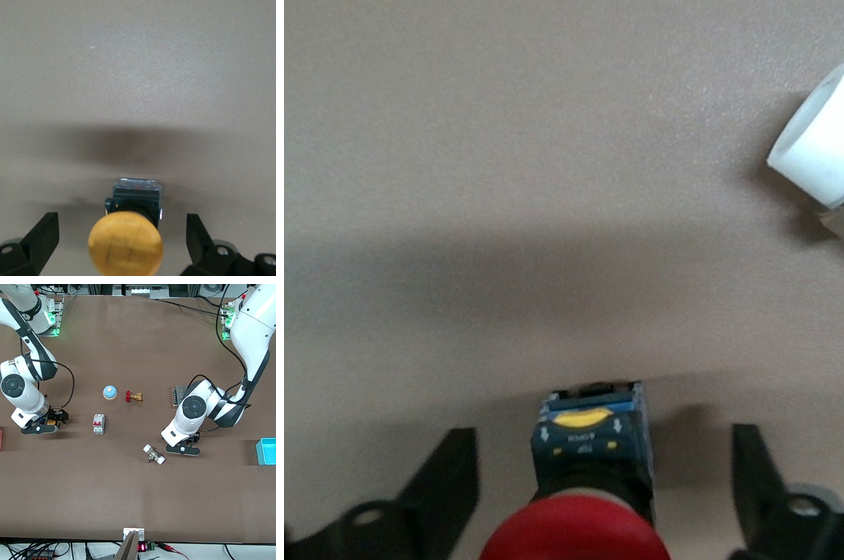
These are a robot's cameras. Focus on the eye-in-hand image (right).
- How far does the camera sit from the red button at pixel (573, 542)?
- 9.9 cm
- Find the left/right offset of the red button at pixel (573, 542) relative to the tips of the gripper.
- 0.2 cm to the left
